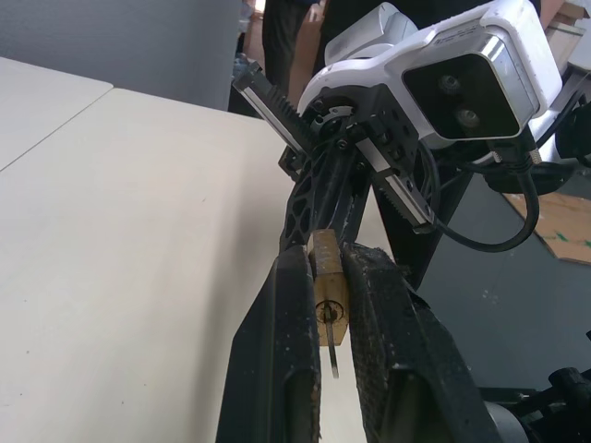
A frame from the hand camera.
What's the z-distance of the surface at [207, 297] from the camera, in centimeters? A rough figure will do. Around 27 centimeters
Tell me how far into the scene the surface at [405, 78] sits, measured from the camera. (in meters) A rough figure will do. Around 0.14 meters
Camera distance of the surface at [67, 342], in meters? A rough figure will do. Around 0.22 meters
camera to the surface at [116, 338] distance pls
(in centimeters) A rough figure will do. Around 23 centimeters
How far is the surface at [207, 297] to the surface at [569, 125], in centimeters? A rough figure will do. Around 29 centimeters
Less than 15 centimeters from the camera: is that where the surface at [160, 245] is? No
